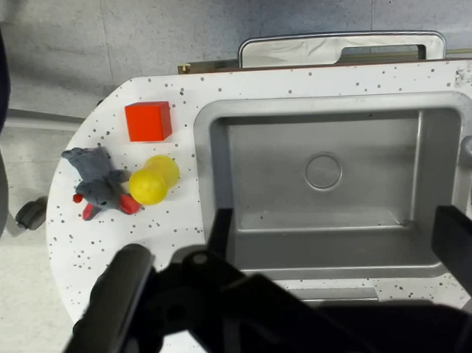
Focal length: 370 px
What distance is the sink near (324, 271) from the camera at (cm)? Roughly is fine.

38 centimeters

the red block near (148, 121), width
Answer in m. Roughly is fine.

0.04 meters

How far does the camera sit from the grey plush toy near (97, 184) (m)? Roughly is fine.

0.32 meters

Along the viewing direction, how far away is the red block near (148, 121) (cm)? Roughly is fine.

31 centimeters

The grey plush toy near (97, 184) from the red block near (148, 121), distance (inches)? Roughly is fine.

3 inches

